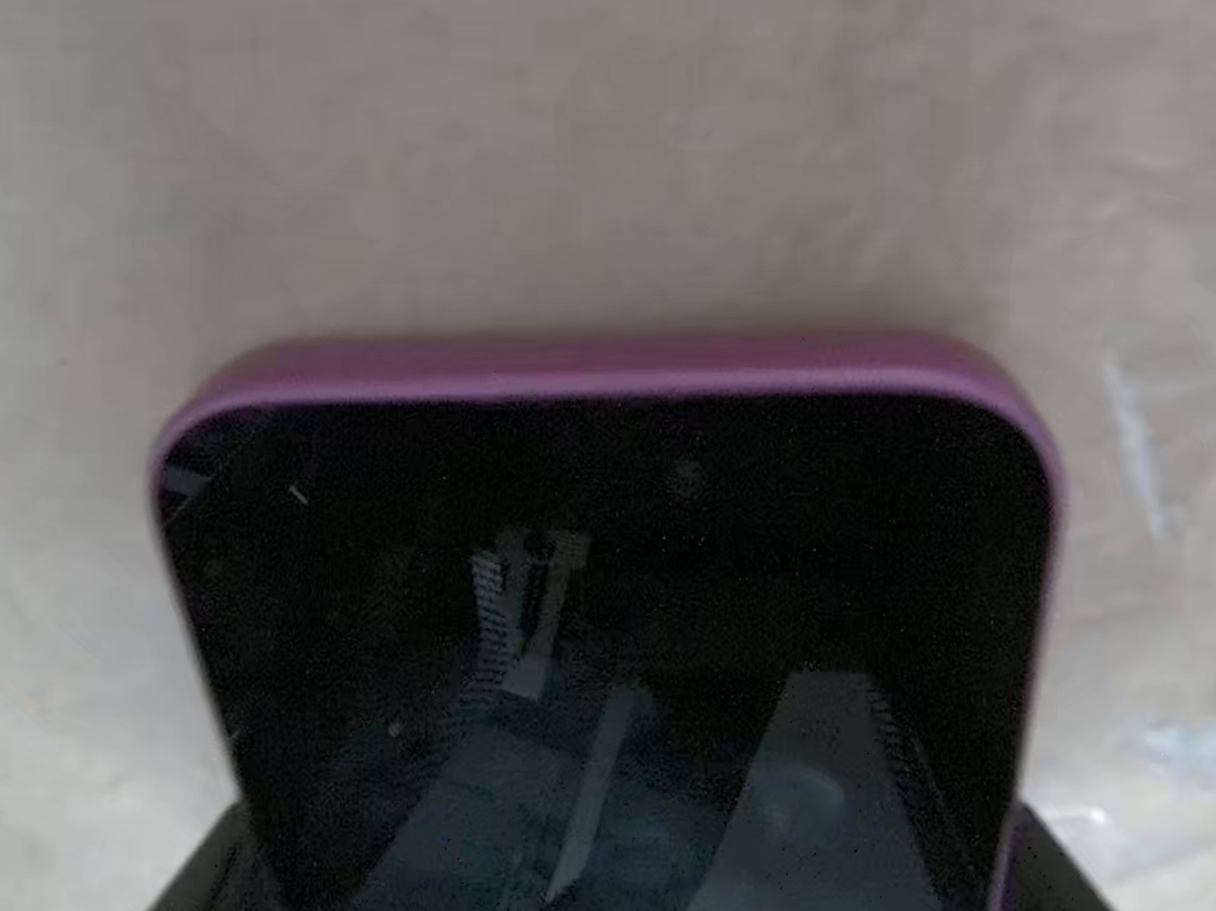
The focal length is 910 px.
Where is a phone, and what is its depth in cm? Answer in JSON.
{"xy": [616, 608], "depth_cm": 7.3}
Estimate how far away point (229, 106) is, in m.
0.061
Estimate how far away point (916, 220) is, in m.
0.066
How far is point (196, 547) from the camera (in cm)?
7.1
